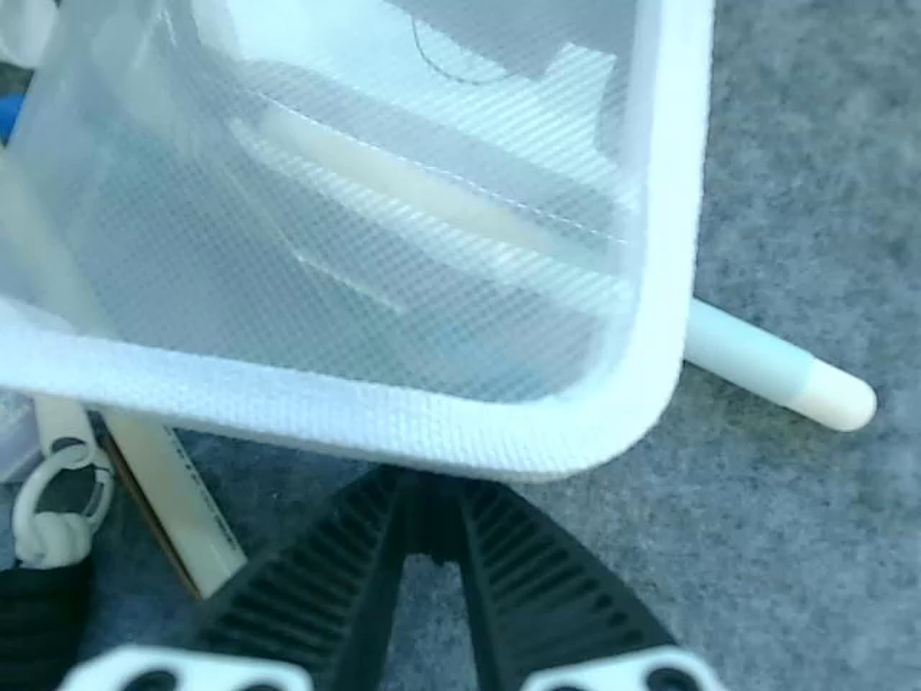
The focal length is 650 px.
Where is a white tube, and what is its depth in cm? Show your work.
Location: (727, 346)
Edge pixels: (764, 396), (789, 344)
Span in pixels = sqrt((789 - 764)**2 + (396 - 344)**2) = 58 px
Real span ~ 1.1 cm
Distance = focal length * real span / span in pixels = 650 * 1.1 / 58 = 12.3 cm
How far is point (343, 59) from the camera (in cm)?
14.4
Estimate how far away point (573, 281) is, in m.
0.13
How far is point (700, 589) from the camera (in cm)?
12.9
